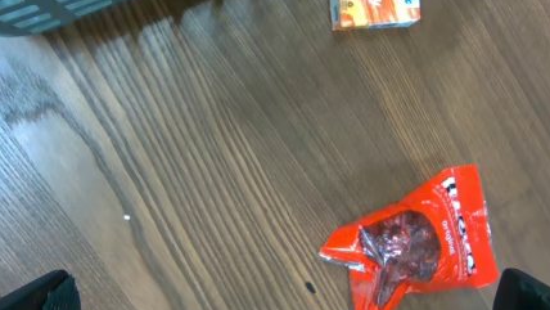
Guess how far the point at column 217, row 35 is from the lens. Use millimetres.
Approximately 348 mm.
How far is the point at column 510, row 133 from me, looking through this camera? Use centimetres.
Approximately 40.2 cm.
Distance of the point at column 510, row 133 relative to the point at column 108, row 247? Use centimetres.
Approximately 38.3 cm.
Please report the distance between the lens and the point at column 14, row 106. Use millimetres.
Approximately 323 mm.
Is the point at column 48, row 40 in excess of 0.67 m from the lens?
No.
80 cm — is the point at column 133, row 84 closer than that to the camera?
Yes.
